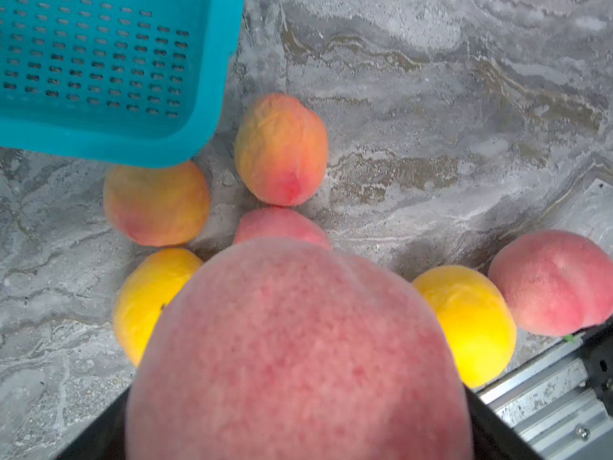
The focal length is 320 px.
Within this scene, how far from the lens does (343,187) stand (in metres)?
0.278

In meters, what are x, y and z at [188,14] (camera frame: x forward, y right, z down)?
(0.251, -0.095, -0.164)

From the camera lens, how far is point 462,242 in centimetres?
29.6

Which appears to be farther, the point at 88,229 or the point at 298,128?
the point at 88,229

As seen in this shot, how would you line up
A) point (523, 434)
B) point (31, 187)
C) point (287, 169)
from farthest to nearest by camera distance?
point (523, 434)
point (31, 187)
point (287, 169)

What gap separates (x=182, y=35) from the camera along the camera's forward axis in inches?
9.88

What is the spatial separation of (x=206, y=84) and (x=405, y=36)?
0.204 m

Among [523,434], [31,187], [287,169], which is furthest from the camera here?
[523,434]

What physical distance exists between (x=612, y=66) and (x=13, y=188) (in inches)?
21.22

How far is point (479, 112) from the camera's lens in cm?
29.3

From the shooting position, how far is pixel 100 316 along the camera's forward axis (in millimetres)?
258

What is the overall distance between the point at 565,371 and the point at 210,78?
1.263ft

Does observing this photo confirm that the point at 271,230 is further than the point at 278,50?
No

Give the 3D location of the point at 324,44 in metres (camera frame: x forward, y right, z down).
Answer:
(0.269, 0.015, -0.149)

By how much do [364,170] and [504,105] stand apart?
0.145m

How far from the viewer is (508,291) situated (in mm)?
258

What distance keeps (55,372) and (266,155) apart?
0.772 ft

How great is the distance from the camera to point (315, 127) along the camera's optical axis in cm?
21.7

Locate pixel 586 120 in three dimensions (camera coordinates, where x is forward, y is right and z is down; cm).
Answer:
(30.8, 26.6, -9.8)

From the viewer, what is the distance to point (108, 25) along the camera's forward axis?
24.3cm

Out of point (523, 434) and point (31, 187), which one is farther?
point (523, 434)

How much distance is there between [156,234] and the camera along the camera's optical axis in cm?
19.8

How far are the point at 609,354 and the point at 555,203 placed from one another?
0.460 feet
